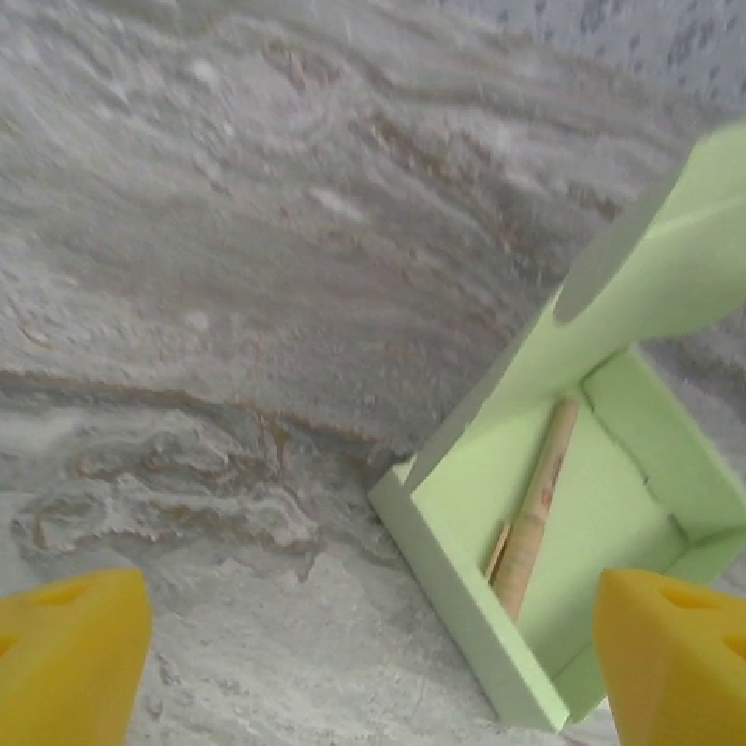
Query: Is my hand over to the left of the paper box @ x=650, y=498?
[A] No [B] Yes
Result: B
Query: Where is the thin tan wooden stick @ x=512, y=578 relative to the paper box @ x=650, y=498 in the image, left or right?
[A] right [B] left
Result: B
